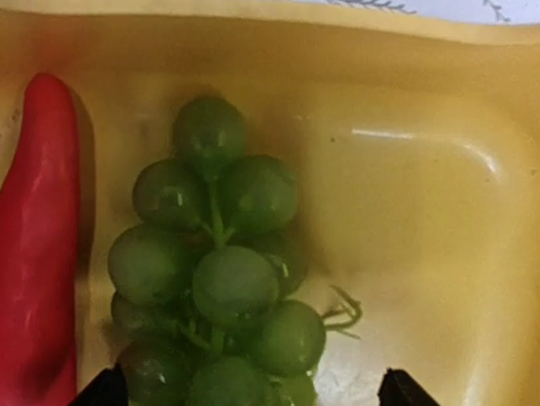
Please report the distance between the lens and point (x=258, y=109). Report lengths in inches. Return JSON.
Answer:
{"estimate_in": 4}
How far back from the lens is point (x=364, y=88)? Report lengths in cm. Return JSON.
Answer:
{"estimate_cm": 10}
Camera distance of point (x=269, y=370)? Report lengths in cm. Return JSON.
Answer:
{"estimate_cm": 9}
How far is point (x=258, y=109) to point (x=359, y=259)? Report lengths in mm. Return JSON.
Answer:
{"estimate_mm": 49}
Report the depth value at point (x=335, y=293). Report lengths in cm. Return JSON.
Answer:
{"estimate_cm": 12}
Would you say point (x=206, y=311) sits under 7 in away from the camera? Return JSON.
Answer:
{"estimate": true}
